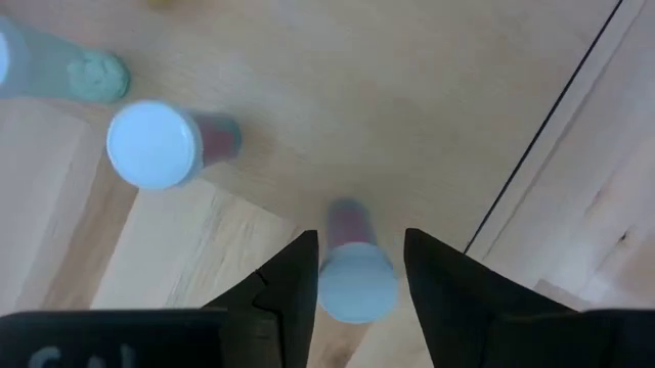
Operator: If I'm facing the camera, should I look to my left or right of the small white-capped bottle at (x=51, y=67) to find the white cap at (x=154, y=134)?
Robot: Left.
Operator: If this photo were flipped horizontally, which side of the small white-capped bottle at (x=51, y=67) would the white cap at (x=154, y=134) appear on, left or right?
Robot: Left.
